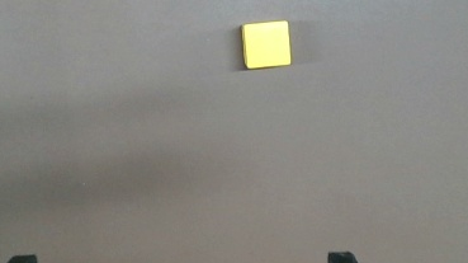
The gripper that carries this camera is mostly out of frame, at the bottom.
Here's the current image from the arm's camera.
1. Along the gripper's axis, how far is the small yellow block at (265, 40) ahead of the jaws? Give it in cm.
roughly 43.4 cm
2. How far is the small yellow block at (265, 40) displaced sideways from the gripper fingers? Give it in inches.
right by 2.9 in
